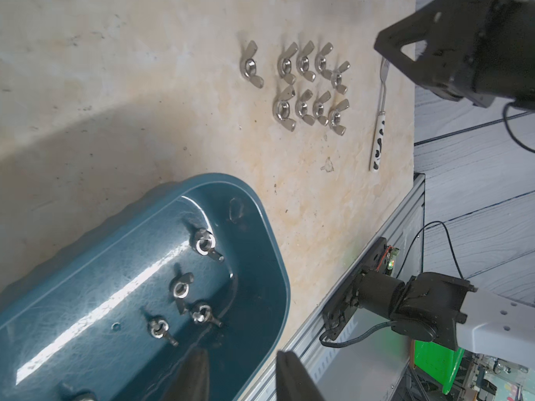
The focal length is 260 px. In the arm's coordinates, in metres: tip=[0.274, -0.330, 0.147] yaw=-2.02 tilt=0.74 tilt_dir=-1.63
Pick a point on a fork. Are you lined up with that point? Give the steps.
Fork: at (379, 130)
Where the gripper would land if lowered vertically: (121, 254)
Offset right in the picture: about 0.390 m
Offset up in the picture: about 0.096 m
Picture right, in the arm's axes = (cos(yaw), sin(yaw)) = (cos(-2.02), sin(-2.02)) = (-0.434, -0.901)
Picture up, in the arm's axes = (-sin(yaw), cos(yaw)) = (0.901, -0.434)
Move = offset right * picture right + offset up * picture up = 0.390 * (-0.434, -0.901) + 0.096 * (0.901, -0.434) = (-0.083, -0.393) m
Goal = tip + move = (0.274, -0.330) + (-0.083, -0.393) = (0.191, -0.723) m
Length of the move = sqrt((-0.083)^2 + (-0.393)^2) = 0.402 m
Lined up (within 0.02 m)? 0.402 >= 0.02, so no
